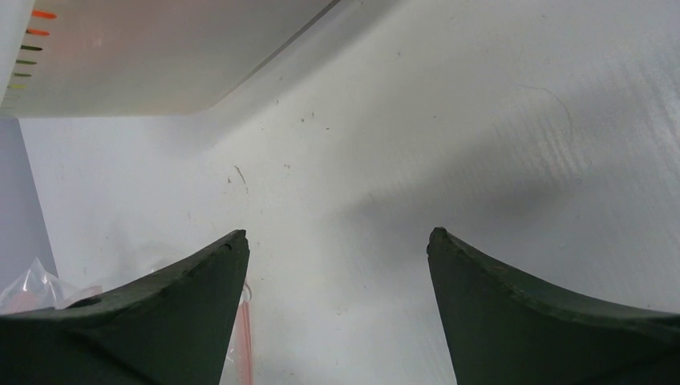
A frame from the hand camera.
Work out how far the spot at pixel (111,277) is from the camera's viewpoint.
Answer: 483 millimeters or so.
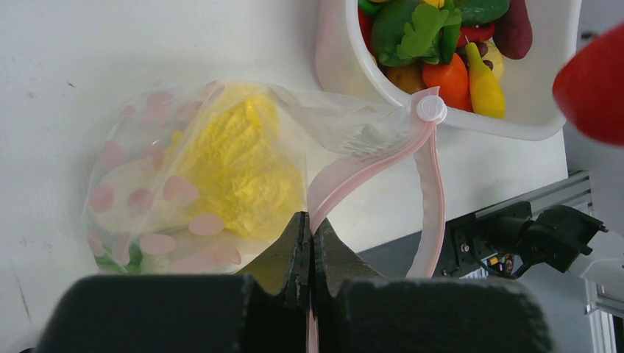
Work out how far the spot at pixel (523,205) is from the camera's viewpoint.
Answer: 571 millimeters or so.
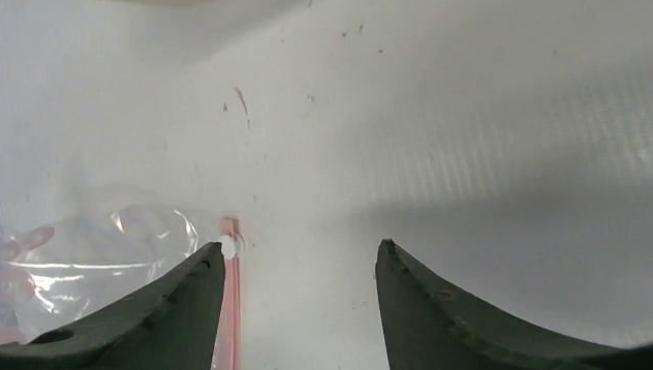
Work out how far the spot at pixel (426,85) is from the camera's viewpoint.
Answer: 190 millimeters or so.
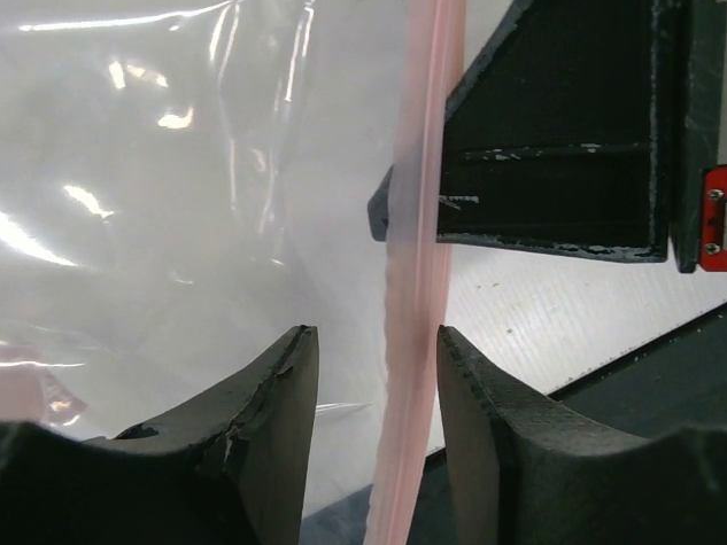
Work out how far the spot at pixel (573,155) is from the camera's viewpoint.
Answer: 117 millimeters or so.
